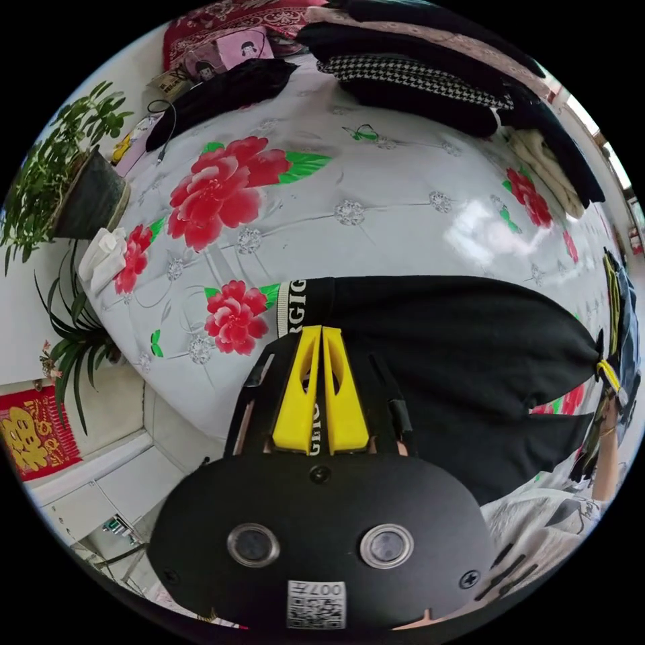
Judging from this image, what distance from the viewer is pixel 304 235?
0.766 ft

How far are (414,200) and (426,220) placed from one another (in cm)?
3.6

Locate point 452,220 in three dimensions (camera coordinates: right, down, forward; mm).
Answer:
(192, -161, 219)

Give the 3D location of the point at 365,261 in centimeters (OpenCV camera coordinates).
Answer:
(5.2, -8.4, 22.8)

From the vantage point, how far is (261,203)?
0.780 ft

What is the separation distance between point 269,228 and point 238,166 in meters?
0.165

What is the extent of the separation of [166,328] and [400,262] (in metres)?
0.362

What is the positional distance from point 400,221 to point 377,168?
0.102 m

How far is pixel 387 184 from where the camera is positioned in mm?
225

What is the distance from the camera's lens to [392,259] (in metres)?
0.226

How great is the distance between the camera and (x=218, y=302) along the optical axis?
24.0cm

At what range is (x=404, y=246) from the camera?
22.4 centimetres

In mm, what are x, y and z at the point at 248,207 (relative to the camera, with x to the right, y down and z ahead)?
(-114, -180, 239)

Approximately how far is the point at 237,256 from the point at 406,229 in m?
0.237

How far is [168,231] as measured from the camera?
9.99 inches

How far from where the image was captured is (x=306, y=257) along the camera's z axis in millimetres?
233

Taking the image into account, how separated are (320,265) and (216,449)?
323 millimetres

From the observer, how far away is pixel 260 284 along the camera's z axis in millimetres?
237
